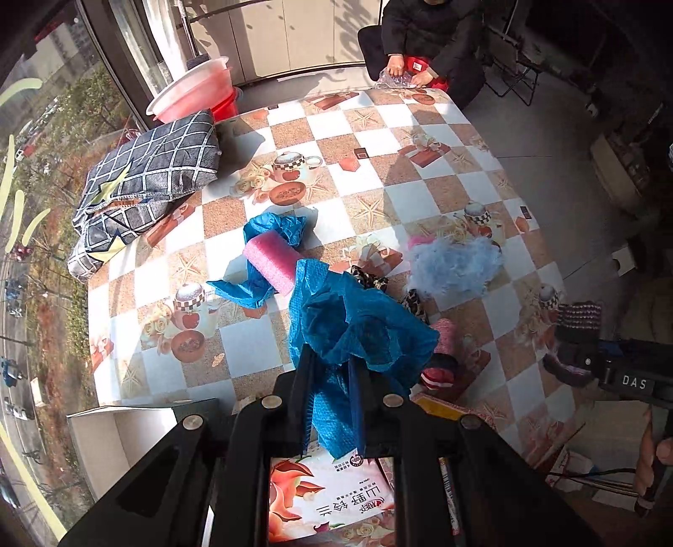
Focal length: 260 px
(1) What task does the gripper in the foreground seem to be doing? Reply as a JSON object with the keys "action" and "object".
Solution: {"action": "picking up or holding", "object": "crumpled blue plastic-like material"}
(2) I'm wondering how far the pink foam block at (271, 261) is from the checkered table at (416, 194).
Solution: Approx. 226 mm
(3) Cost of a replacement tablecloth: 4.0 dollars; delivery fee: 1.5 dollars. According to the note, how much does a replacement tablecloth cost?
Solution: A replacement tablecloth costs 4.0 dollars.
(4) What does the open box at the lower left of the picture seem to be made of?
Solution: Cardboard
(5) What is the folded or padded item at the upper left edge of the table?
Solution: It is a grey checked fabric item that looks like a cushion.
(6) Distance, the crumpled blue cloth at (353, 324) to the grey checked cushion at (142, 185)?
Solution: Approx. 340 mm
